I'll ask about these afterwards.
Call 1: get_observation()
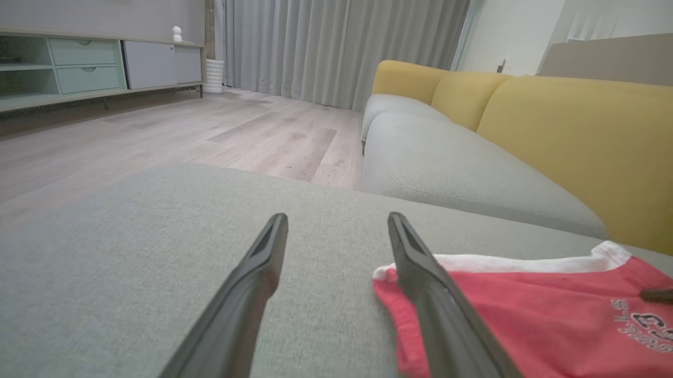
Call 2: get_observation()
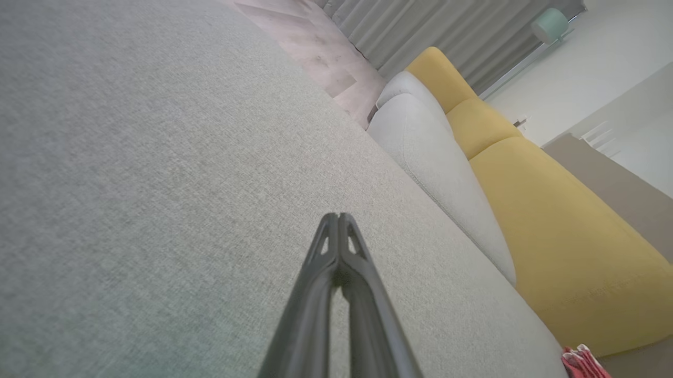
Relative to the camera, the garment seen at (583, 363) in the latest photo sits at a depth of 0.43 m.
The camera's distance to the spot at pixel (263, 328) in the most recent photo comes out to 0.14 m.
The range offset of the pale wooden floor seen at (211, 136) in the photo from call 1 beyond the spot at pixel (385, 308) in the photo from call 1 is 1.43 m.
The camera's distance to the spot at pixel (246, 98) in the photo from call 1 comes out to 3.02 m.
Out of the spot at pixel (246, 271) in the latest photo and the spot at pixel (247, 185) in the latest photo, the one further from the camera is the spot at pixel (247, 185) in the latest photo.
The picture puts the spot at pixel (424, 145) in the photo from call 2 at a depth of 0.80 m.
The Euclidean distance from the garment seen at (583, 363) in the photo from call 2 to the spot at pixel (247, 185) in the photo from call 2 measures 0.64 m.
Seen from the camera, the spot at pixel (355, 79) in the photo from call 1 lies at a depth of 3.38 m.
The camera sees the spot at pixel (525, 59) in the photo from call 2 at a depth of 2.93 m.
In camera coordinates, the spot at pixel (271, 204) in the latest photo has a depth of 0.18 m.
